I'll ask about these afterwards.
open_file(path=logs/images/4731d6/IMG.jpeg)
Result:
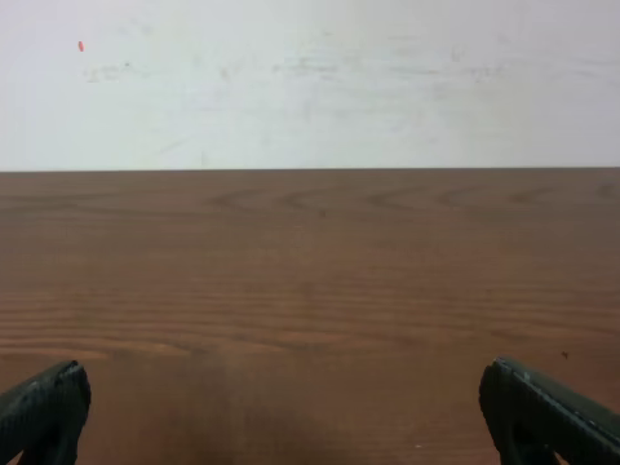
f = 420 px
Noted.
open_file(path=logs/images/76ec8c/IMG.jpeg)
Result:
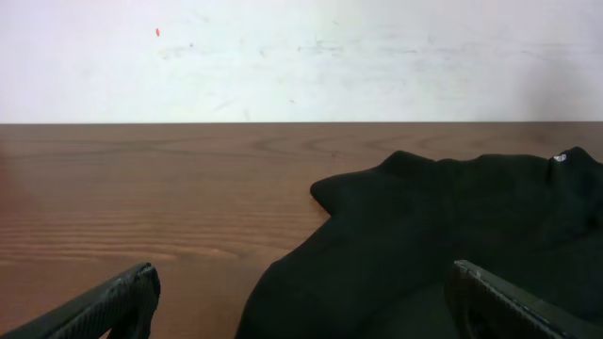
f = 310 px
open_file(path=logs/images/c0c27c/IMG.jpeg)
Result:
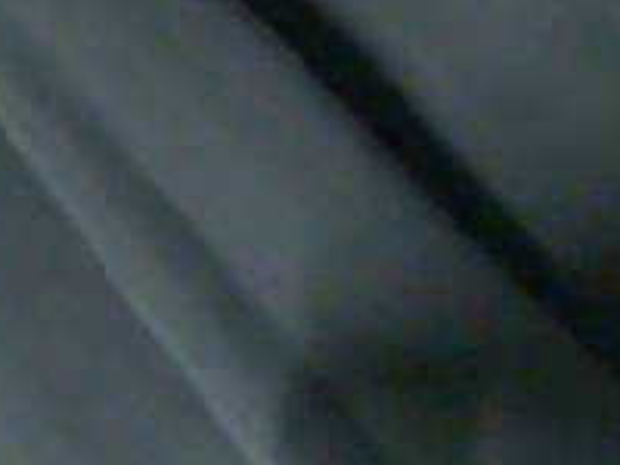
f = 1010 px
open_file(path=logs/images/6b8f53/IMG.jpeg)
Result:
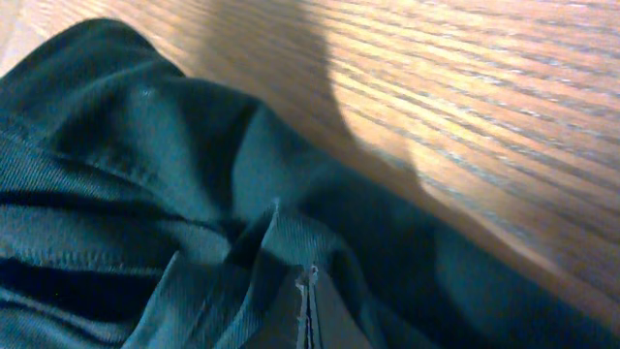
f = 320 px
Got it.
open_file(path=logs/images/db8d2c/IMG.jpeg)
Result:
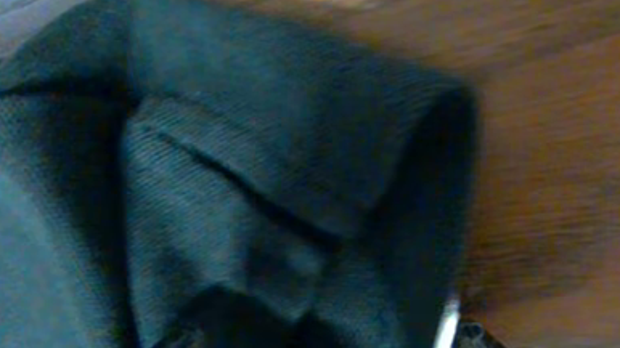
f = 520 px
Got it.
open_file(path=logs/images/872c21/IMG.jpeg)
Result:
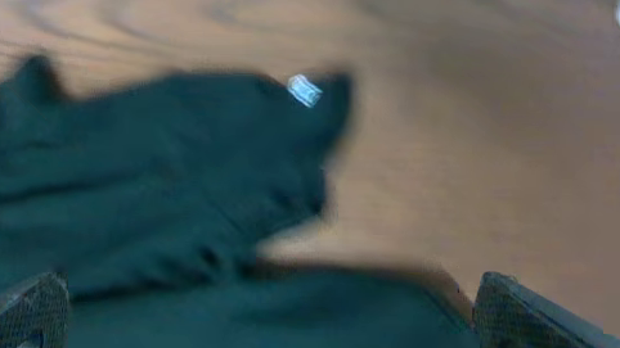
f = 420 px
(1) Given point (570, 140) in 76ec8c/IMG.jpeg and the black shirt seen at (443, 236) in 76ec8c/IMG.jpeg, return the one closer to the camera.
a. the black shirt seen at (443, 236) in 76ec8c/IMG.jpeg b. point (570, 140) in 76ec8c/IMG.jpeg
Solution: a. the black shirt seen at (443, 236) in 76ec8c/IMG.jpeg
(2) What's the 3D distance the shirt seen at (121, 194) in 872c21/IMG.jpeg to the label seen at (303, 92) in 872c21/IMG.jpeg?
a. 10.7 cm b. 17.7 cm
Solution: b. 17.7 cm
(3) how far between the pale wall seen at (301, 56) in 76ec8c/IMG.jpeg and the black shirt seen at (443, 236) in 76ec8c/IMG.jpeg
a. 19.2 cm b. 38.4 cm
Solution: b. 38.4 cm
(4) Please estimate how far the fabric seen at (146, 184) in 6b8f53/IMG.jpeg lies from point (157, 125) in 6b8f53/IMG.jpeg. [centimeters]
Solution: 2.8 cm.
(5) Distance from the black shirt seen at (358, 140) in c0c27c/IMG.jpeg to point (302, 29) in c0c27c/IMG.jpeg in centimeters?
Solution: 1.7 cm.
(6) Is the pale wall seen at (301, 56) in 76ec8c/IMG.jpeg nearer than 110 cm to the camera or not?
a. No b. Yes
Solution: b. Yes
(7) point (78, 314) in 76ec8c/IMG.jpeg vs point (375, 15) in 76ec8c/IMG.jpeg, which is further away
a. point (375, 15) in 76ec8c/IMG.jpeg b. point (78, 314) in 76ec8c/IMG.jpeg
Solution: a. point (375, 15) in 76ec8c/IMG.jpeg
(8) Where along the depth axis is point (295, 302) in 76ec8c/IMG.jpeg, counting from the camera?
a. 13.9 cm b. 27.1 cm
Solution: b. 27.1 cm
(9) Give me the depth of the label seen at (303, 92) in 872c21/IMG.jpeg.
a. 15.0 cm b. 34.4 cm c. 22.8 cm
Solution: b. 34.4 cm
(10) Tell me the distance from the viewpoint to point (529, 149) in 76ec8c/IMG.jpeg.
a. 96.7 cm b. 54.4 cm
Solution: b. 54.4 cm
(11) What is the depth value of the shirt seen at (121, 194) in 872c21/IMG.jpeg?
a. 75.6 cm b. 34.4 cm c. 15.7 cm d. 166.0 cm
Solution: b. 34.4 cm
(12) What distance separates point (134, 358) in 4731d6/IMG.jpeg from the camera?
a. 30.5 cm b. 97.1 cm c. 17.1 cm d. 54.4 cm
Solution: a. 30.5 cm
